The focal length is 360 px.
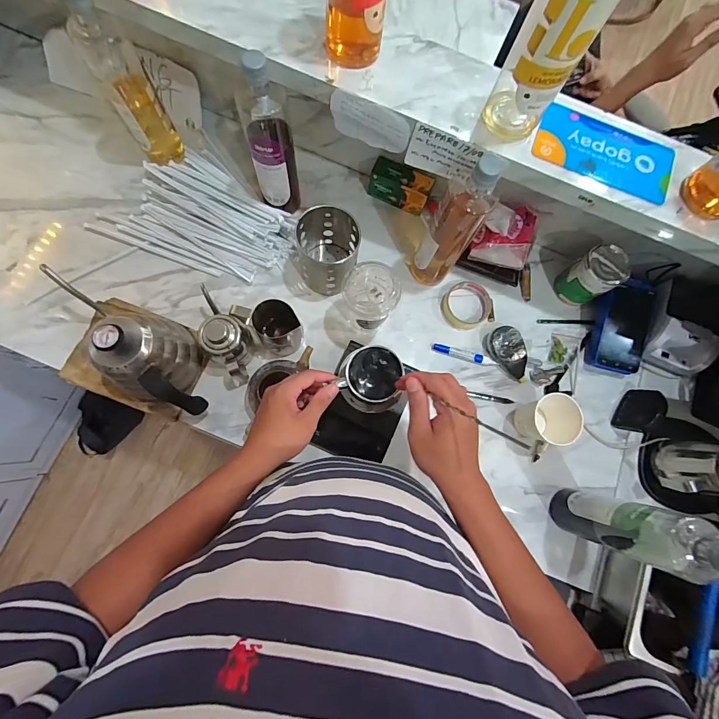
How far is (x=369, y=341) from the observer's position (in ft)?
2.154

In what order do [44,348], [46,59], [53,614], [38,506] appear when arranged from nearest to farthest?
[53,614], [44,348], [46,59], [38,506]

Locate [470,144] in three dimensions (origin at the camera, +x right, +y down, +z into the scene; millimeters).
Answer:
(141, -272, 458)

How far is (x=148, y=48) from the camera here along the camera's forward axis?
60.2cm

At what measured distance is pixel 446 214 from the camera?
0.513 m

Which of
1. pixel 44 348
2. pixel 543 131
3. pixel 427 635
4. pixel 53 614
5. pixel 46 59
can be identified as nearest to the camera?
pixel 427 635

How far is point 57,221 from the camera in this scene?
25.48 inches

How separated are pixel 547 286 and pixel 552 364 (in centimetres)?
16.2

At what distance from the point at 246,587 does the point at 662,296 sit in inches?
30.32

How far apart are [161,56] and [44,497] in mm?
1456

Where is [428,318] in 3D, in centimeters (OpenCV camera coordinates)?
(12.8, -7.6, 67.2)

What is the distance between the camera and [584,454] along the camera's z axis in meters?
0.632

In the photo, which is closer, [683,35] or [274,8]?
[274,8]

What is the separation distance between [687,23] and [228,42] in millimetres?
793

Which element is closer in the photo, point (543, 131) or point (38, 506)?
point (543, 131)

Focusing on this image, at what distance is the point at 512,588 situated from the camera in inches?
13.67

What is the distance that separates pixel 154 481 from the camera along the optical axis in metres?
1.308

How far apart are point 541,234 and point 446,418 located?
1.676ft

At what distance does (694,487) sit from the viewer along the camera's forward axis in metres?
0.528

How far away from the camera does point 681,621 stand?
1.721 feet

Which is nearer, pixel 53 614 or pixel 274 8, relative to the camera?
pixel 53 614

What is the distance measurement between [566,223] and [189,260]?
690 millimetres

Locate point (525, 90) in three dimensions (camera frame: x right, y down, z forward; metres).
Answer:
(0.183, -0.296, 0.399)
